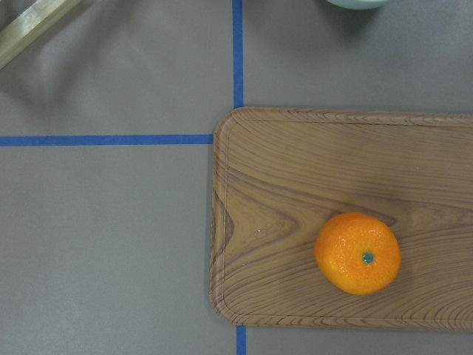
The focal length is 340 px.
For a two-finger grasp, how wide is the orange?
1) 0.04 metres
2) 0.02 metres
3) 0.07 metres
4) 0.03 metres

3

